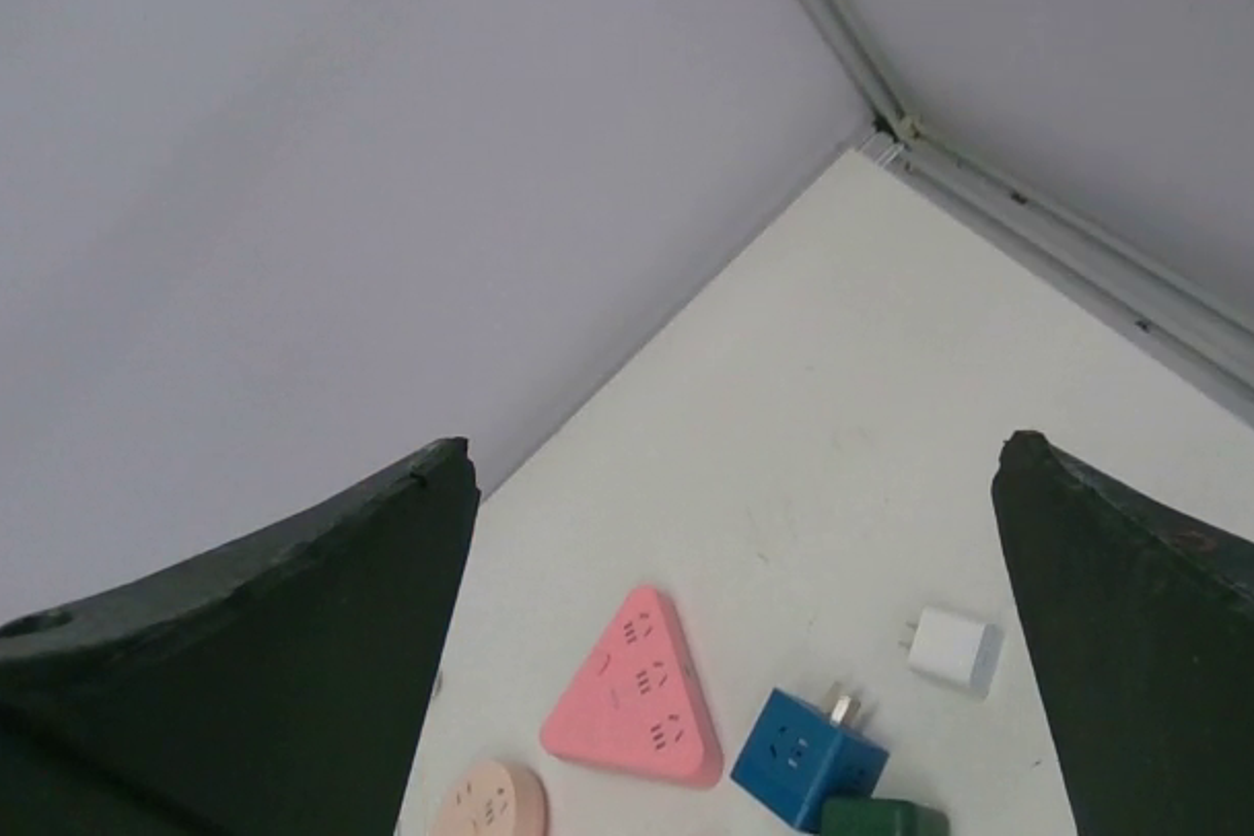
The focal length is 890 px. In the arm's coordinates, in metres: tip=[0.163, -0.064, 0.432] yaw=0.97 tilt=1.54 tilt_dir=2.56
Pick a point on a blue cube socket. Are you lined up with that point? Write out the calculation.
Blue cube socket: at (808, 762)
Where the gripper would land if it went straight down: (1218, 827)
Error right in the image ≈ -0.199 m
Error up in the image ≈ 0.046 m
Image right, in the arm's axes = (cos(yaw), sin(yaw)) = (cos(0.97), sin(0.97)) = (0.565, 0.825)
Image up, in the arm's axes = (-sin(yaw), cos(yaw)) = (-0.825, 0.565)
Move = error right · image right + error up · image up = -0.199 · (0.565, 0.825) + 0.046 · (-0.825, 0.565) = (-0.150, -0.138) m
Goal = tip + move = (0.163, -0.064) + (-0.150, -0.138) = (0.013, -0.202) m
Distance to move = √((-0.150)² + (-0.138)²) = 0.204 m
Lined up (within 0.02 m)? 0.204 ≥ 0.02, so no
